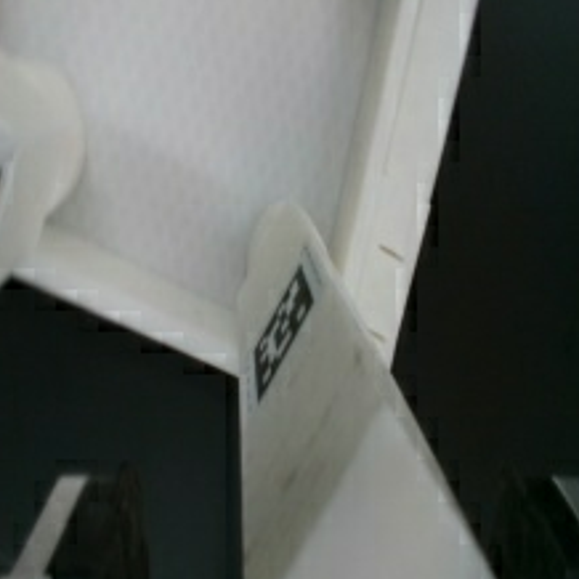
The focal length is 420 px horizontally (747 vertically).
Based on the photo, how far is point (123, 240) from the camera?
180 millimetres

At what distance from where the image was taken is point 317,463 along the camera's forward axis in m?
0.075

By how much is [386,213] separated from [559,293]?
114 millimetres

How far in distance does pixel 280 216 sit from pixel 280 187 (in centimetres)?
1.4

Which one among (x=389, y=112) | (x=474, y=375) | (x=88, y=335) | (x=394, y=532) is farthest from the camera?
(x=474, y=375)

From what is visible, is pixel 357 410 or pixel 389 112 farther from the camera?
pixel 389 112

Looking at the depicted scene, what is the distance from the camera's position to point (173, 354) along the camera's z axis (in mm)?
196

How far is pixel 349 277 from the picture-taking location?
0.558ft

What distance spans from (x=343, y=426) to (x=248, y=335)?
2.15 inches

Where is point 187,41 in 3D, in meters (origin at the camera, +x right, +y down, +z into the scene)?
(-0.041, -0.057, 0.171)

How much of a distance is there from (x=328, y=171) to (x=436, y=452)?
0.106 m

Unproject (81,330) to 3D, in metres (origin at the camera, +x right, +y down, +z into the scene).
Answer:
(-0.093, 0.010, 0.188)

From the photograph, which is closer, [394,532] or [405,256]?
[394,532]

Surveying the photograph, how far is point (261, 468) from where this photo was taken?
9.2 centimetres

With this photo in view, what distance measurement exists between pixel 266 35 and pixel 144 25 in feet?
0.160

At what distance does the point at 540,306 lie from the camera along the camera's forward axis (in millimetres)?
217

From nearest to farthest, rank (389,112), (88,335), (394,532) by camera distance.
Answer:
1. (394,532)
2. (389,112)
3. (88,335)

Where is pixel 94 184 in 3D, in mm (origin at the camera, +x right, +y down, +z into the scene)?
(-81, -24, 175)

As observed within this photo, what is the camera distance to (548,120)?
200mm

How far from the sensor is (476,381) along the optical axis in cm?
21.9

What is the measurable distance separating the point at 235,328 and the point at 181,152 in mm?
48

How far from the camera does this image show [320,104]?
18.2 centimetres

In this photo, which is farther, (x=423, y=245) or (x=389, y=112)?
(x=423, y=245)
